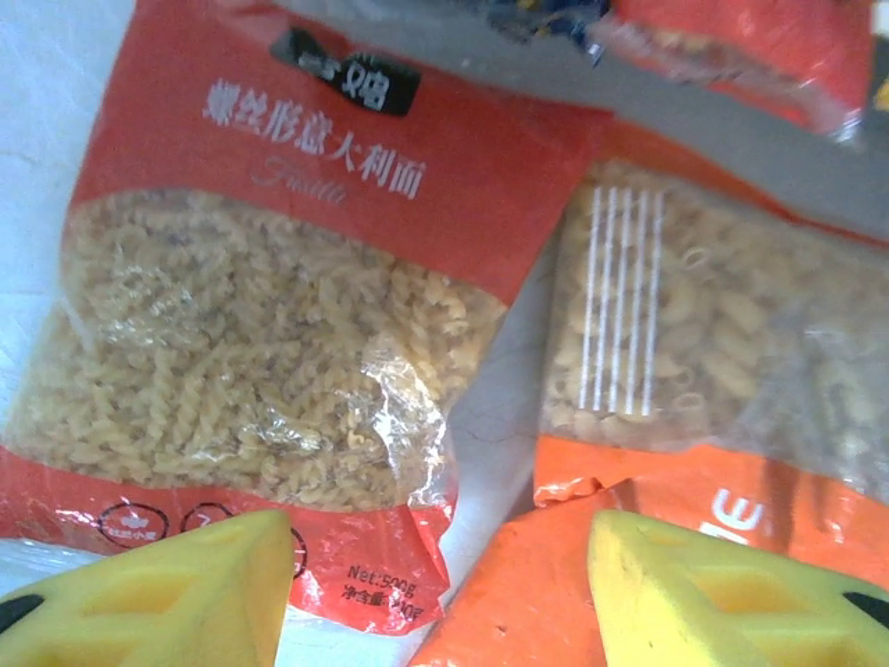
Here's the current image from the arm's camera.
(1) Ignoring the half of the frame that the part of the red bag at [278, 318] is missing from, which half remains to look at, right or left? Format: JSON
Solution: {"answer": "left"}
(2) Scanning this image right to left, as in Arabic, would you reach the orange bag at [696, 416] before or after the centre? Format: JSON
Solution: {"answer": "before"}
(3) If the camera pans left, does the red bag at [278, 318] leave the frame earlier or later than whatever is at the centre right now? Format: JSON
Solution: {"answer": "later"}
